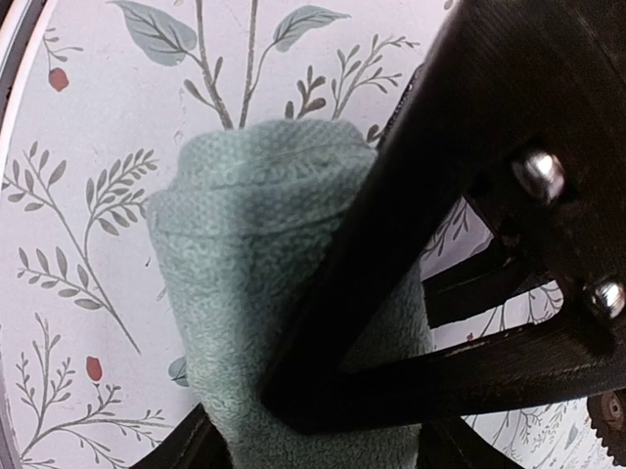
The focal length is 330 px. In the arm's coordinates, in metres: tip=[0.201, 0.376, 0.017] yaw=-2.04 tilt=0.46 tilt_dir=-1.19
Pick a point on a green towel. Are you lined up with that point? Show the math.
Green towel: pixel (246, 217)
Where the gripper would land: (318, 402)
Offset right in the image ≈ -0.021 m
Offset up in the image ≈ 0.059 m
Image right, in the arm's axes = (cos(yaw), sin(yaw)) = (cos(-2.04), sin(-2.04)) = (-0.452, -0.892)
Image up, in the arm's axes = (-sin(yaw), cos(yaw)) = (0.892, -0.452)
Move = offset right × image right + offset up × image up = -0.021 × (-0.452, -0.892) + 0.059 × (0.892, -0.452) = (0.062, -0.008) m
New position = tip + move = (0.201, 0.376) + (0.062, -0.008) = (0.263, 0.368) m
Distance to move = √(0.062² + (-0.008)²) = 0.063 m
Lined up (within 0.02 m)? 0.063 ≥ 0.02, so no
